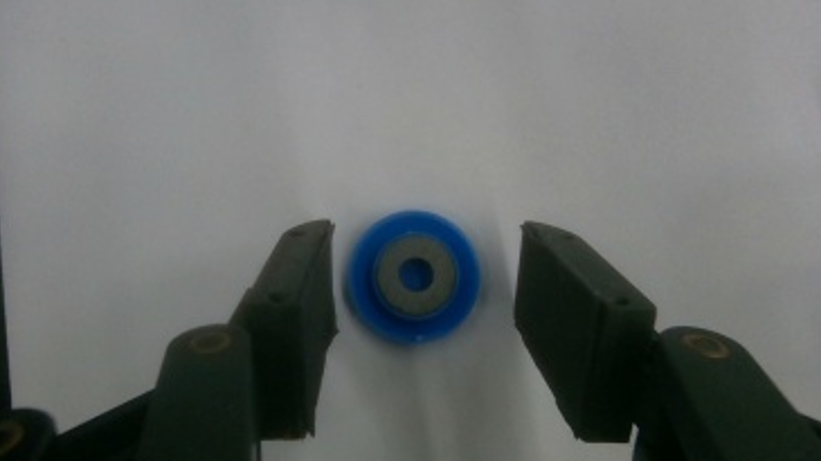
The range from the camera to the small blue disc @ (412, 277) is 112 millimeters.
Measured across, the small blue disc @ (412, 277) comes to 30 millimeters.
